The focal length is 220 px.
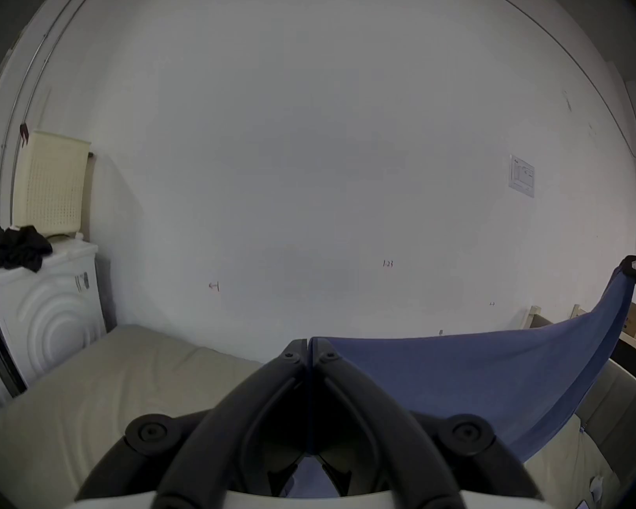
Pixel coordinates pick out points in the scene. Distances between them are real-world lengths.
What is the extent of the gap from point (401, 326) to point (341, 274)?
0.35 m

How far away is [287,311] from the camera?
32.68 inches

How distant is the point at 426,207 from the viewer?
30.07 inches

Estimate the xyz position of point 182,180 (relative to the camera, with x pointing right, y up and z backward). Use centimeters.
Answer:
(-52.9, 28.4, -73.1)

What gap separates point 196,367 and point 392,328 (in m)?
0.78

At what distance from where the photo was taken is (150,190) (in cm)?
73.4

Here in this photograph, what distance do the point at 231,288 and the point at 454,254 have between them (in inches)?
35.31

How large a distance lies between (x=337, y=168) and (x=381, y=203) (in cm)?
19.9

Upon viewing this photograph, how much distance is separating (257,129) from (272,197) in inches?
10.37

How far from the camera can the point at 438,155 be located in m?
0.73

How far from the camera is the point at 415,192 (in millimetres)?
753

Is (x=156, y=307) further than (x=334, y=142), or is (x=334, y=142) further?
(x=156, y=307)

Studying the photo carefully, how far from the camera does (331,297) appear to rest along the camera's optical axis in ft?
2.70

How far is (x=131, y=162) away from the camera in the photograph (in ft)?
2.31

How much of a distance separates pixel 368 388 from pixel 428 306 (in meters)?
0.91

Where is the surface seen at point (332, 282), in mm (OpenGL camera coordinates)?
(52, -103, -811)

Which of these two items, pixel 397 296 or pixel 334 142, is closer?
pixel 334 142

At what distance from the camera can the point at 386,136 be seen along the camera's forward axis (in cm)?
71.4

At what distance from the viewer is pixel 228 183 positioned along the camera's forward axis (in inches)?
29.06

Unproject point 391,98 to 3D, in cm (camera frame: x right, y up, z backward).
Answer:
(28.8, 58.7, -68.4)

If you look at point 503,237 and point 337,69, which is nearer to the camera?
point 337,69
